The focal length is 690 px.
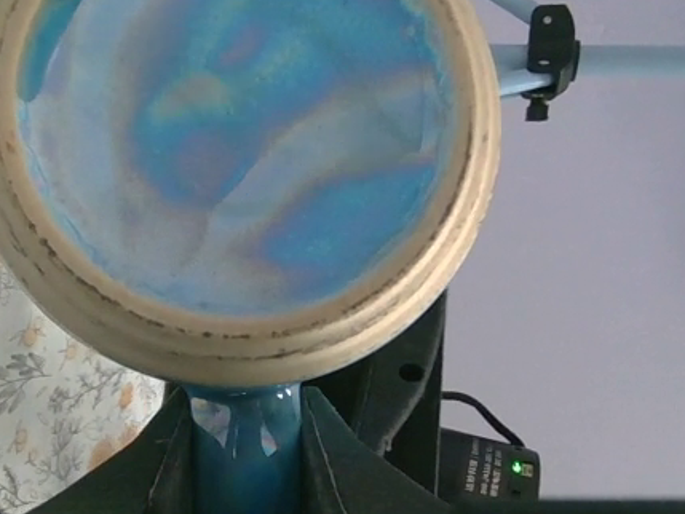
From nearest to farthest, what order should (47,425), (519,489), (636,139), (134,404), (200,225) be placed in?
(200,225), (519,489), (47,425), (134,404), (636,139)

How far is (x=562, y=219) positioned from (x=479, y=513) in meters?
0.68

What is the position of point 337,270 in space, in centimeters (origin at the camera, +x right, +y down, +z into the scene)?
(-0.1, 0.2, 9.6)

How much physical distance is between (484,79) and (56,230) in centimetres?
6.4

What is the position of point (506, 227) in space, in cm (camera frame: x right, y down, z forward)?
(15.9, -2.8, 70.3)

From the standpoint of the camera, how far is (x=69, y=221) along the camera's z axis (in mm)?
91

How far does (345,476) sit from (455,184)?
0.143ft

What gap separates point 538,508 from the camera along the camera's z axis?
0.04 metres

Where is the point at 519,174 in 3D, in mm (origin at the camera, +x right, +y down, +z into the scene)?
(169, -78, 696)

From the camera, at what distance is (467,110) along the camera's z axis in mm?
102

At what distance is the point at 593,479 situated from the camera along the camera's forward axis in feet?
2.33

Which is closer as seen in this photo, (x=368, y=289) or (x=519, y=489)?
(x=368, y=289)

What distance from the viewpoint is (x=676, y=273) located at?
2.210ft

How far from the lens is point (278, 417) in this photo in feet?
0.37

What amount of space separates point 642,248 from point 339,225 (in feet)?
2.11

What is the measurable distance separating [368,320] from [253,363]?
0.02 m

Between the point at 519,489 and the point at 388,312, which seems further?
the point at 519,489

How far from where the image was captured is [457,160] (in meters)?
0.10

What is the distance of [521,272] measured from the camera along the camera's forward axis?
705 millimetres

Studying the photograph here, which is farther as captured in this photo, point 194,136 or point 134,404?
point 134,404

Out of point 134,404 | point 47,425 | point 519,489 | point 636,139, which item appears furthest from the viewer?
point 636,139

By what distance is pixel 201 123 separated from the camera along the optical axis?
96 mm
